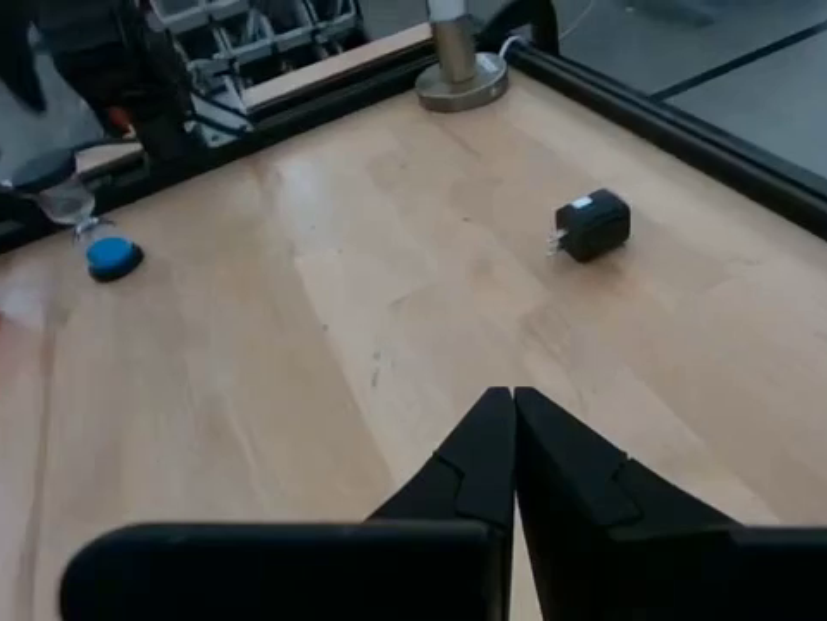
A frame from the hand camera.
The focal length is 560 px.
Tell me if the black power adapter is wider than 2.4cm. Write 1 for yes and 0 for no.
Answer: 1
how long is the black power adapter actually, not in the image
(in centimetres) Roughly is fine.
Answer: 6cm
